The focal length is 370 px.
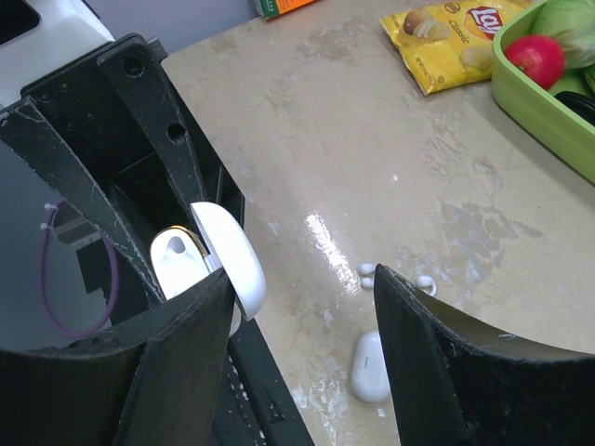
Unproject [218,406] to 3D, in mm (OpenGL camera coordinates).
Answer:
(-87, -181, -370)

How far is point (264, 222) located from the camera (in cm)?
46.6

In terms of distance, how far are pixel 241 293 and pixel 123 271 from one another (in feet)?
1.174

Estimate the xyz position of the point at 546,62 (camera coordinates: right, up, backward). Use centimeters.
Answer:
(29.5, 20.3, -44.1)

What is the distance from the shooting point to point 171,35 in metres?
0.651

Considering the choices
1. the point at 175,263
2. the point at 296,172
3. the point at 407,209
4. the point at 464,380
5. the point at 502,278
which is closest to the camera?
the point at 464,380

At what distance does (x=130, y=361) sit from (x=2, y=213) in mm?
594

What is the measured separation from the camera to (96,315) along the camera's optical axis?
424 millimetres

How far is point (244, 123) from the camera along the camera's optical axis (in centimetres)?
54.6

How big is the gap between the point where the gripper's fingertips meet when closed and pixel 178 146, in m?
0.081

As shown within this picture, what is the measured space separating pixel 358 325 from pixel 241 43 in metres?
0.516

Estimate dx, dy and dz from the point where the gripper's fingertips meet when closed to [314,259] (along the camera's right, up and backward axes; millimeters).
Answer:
(13, -19, -287)

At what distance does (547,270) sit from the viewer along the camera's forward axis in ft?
1.319

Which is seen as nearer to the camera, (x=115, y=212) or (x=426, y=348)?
(x=426, y=348)

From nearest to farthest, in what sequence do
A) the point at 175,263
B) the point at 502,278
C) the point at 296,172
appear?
the point at 175,263
the point at 502,278
the point at 296,172

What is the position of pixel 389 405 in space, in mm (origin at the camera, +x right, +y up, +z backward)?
(83, -175, -359)

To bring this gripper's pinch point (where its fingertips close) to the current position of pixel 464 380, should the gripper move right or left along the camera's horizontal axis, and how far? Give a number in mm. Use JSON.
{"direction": "right", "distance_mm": 30}

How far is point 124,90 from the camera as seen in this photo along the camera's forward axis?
0.521ft

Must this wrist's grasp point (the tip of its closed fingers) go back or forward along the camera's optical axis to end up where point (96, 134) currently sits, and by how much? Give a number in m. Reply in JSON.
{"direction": "forward", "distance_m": 0.027}

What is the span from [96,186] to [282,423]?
0.299m

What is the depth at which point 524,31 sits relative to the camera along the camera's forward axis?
48.5 cm

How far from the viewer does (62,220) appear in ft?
1.590

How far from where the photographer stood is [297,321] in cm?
40.6

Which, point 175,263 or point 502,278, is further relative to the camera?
point 502,278

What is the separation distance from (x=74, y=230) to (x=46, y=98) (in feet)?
1.221

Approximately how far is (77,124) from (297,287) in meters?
0.295

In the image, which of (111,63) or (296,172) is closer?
(111,63)
